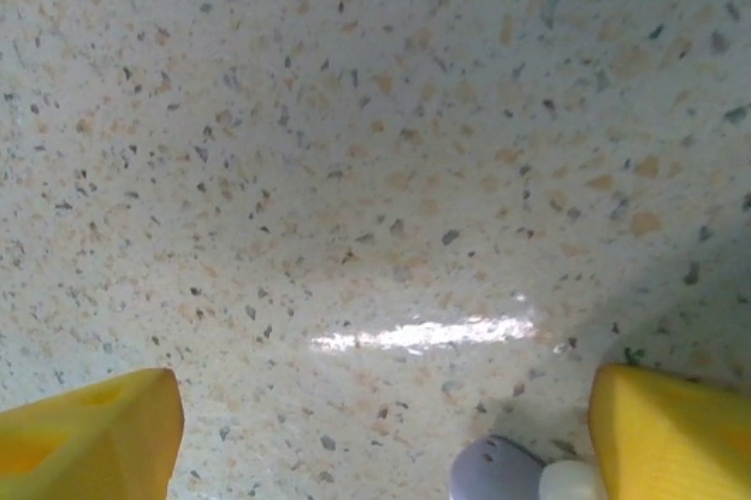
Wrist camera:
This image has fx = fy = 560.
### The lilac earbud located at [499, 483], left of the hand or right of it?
Right.

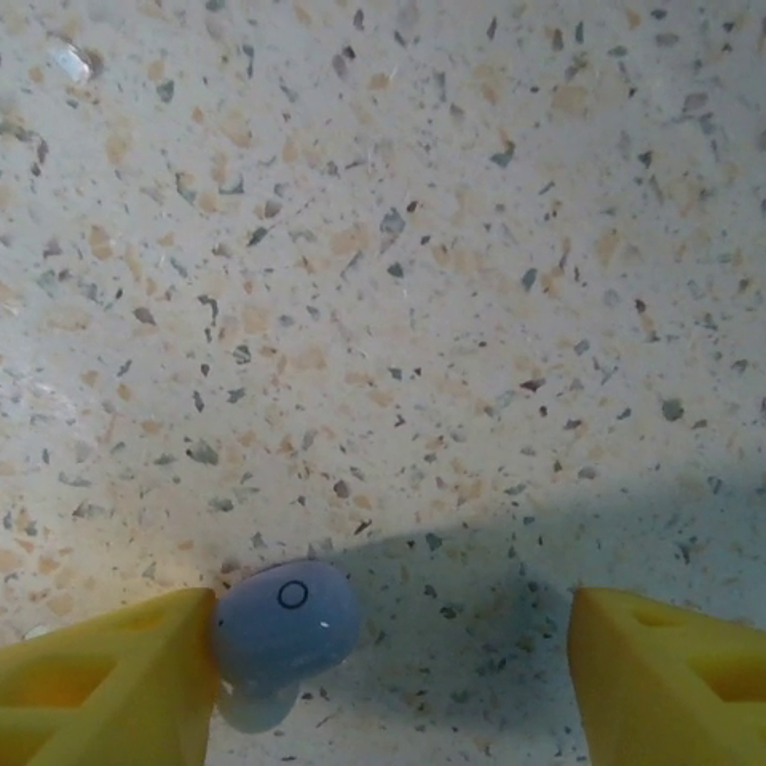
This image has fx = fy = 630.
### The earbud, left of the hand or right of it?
Left.

